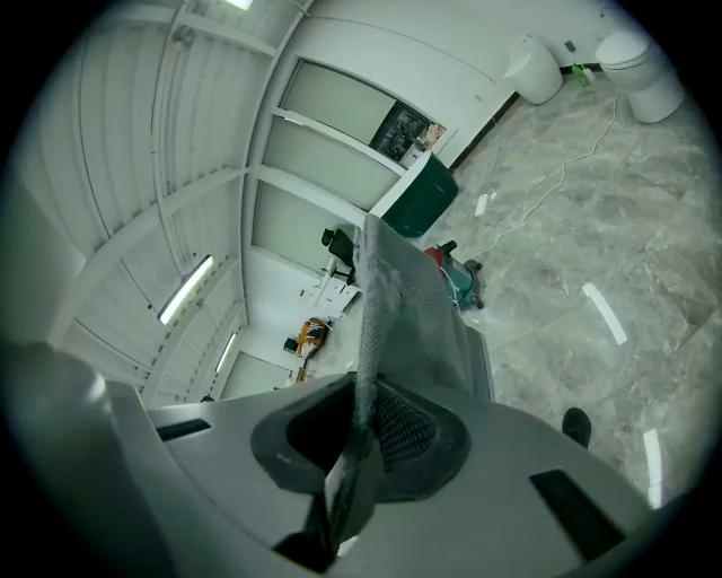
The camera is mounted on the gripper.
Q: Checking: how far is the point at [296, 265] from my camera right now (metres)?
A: 3.62 m
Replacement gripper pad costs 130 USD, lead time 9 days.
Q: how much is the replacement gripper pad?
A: 130 USD
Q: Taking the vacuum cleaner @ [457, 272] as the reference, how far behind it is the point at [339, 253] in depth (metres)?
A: 1.99 m
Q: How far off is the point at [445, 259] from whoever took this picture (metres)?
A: 0.92 m
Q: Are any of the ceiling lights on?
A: Yes, they're lit
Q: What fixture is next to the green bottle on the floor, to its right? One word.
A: Toilet
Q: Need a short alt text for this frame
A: Fisheye view of a workshop with glossy marbled floor
